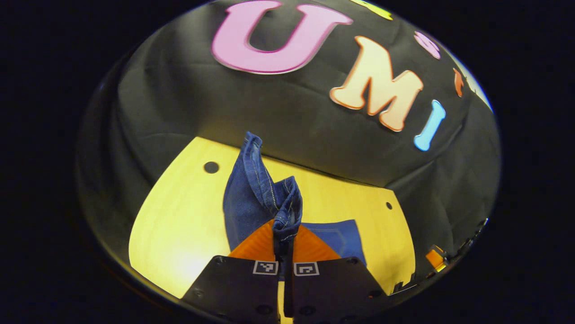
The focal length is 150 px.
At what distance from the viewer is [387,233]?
17.87 inches

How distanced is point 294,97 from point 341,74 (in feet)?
0.467

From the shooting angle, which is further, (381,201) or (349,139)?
(381,201)

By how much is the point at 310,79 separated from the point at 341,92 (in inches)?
3.48

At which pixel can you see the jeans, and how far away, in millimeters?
(263,198), 152 millimeters

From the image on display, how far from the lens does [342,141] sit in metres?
0.428

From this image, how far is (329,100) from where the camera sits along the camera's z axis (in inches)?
12.95

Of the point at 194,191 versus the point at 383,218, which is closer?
the point at 194,191

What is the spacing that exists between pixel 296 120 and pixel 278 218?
1.085 feet

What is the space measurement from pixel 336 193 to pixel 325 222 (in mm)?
156

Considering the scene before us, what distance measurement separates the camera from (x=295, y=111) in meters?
0.364

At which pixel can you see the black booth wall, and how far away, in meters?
(288,116), 0.381 meters

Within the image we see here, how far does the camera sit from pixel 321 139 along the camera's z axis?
43.3cm

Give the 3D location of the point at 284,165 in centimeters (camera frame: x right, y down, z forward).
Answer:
(-1.3, 0.1, 54.6)

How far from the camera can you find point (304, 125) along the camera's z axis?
401mm

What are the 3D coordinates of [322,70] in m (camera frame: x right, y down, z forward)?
(0.083, -0.251, 0.262)

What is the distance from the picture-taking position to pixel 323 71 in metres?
0.263

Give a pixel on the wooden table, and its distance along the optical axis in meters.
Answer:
[179, 216], 0.288 meters

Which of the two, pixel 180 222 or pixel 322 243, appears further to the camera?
pixel 180 222

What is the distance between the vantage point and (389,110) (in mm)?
318
